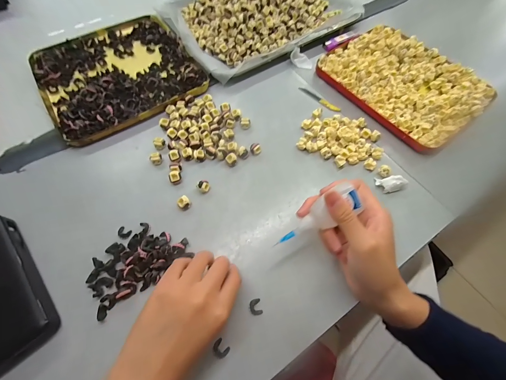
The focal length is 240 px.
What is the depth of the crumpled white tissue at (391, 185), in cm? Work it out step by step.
Opposite edges: (376, 185), (407, 180)
Physical span across the line of sight ~ 4.4 cm
Span in pixels = sqrt((407 - 376)**2 + (185 - 180)**2) = 31 px
Depth = focal length * physical span / span in pixels = 240 * 4.4 / 31 = 34.1 cm
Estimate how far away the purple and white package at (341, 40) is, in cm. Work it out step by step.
Opposite edges: (324, 49), (356, 33)
Physical span across the line of sight ~ 7.1 cm
Span in pixels = sqrt((356 - 324)**2 + (49 - 33)**2) = 36 px
Depth = focal length * physical span / span in pixels = 240 * 7.1 / 36 = 47.3 cm
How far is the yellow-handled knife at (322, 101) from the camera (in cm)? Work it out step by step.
Opposite edges: (299, 87), (338, 112)
Physical span across the line of sight ~ 7.9 cm
Span in pixels = sqrt((338 - 299)**2 + (112 - 87)**2) = 46 px
Depth = focal length * physical span / span in pixels = 240 * 7.9 / 46 = 41.2 cm
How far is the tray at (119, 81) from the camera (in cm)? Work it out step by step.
Opposite edges: (45, 105), (183, 46)
Physical span across the line of sight ~ 25.7 cm
Span in pixels = sqrt((183 - 45)**2 + (105 - 46)**2) = 150 px
Depth = focal length * physical span / span in pixels = 240 * 25.7 / 150 = 41.1 cm
